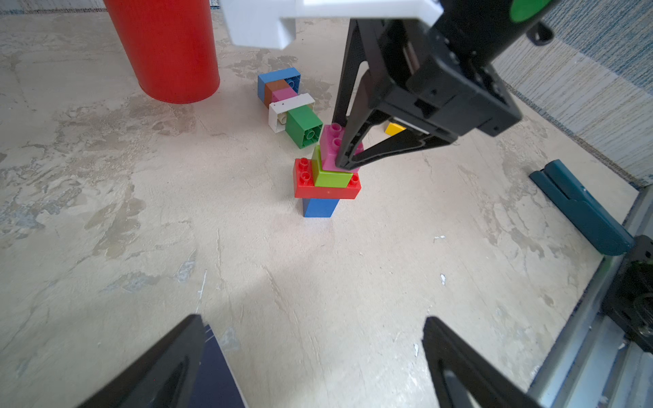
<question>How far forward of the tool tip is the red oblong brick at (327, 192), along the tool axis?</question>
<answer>131 mm</answer>
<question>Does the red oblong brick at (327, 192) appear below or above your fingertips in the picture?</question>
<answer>above</answer>
